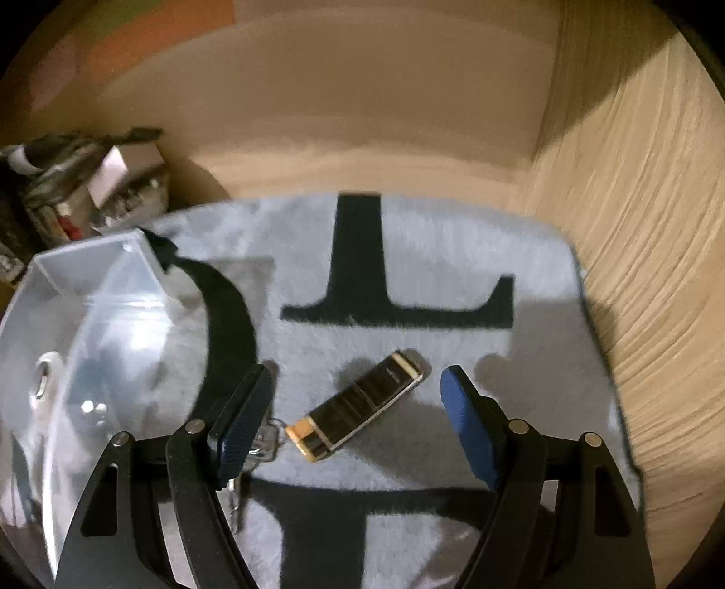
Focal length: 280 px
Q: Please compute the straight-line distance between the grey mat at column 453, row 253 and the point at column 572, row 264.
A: Roughly 10.9 cm.
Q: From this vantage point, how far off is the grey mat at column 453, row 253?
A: I'd estimate 21.6 cm.
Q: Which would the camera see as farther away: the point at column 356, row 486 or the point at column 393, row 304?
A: Looks like the point at column 393, row 304.
